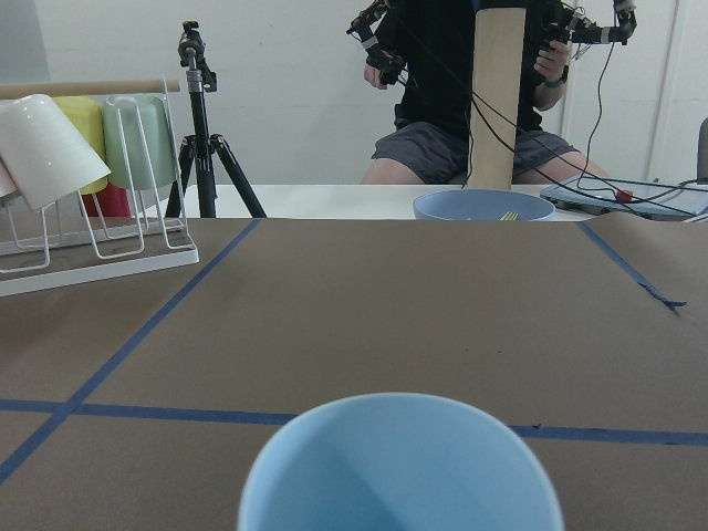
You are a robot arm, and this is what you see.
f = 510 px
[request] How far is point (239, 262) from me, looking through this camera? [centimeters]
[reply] 51.8cm
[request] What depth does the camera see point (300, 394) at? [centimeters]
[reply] 30.6cm
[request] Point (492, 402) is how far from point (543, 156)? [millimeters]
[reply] 1239mm
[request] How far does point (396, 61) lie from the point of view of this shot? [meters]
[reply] 1.564m
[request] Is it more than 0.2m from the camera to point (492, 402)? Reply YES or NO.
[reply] YES
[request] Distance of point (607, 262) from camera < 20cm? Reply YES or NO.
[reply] NO
